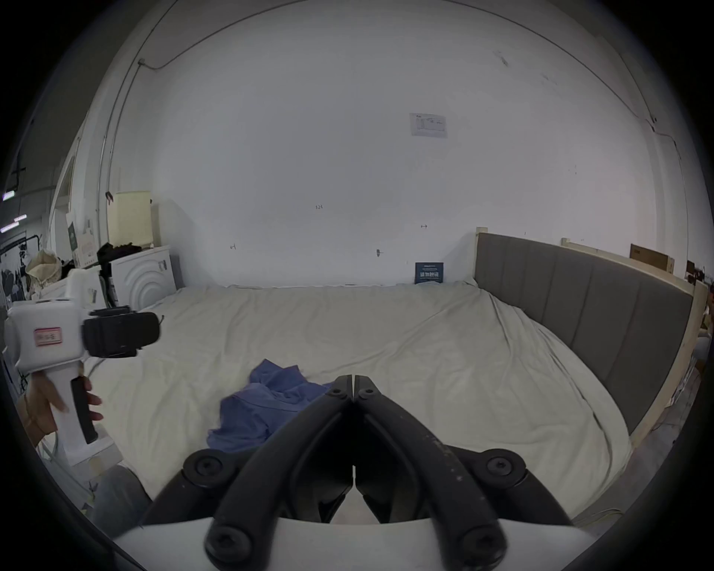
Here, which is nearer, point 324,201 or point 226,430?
point 226,430

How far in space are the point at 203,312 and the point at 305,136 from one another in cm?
112.5

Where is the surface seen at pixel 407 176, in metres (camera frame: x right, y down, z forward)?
(0.283, -0.629, 1.081)

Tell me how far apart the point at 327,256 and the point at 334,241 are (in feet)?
0.323

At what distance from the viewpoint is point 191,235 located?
4.176 ft

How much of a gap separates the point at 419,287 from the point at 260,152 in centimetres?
128.2

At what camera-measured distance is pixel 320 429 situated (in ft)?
0.208

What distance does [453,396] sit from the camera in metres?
0.383

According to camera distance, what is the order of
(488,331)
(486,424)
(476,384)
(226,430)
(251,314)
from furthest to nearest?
(251,314) > (488,331) > (476,384) > (486,424) > (226,430)

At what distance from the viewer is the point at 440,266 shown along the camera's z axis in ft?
3.975

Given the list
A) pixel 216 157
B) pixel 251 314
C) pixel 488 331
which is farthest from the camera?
pixel 216 157

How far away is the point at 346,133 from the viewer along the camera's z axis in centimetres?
102.6

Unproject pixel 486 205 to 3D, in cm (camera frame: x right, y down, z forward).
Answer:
(79.5, -49.9, 107.9)

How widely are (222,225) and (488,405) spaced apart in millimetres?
1651

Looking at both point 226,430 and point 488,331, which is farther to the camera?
point 488,331

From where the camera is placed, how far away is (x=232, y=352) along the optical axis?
1.781 feet

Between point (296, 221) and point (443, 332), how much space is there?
101.5 cm

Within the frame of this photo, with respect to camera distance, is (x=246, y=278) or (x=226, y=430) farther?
(x=246, y=278)

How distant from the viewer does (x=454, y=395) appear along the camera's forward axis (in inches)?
15.19

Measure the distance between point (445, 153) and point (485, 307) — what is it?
0.911 m

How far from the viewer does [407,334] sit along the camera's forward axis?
63.1 centimetres

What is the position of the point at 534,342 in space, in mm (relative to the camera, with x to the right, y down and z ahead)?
(527, 166, 468)

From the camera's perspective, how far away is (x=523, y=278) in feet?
2.081
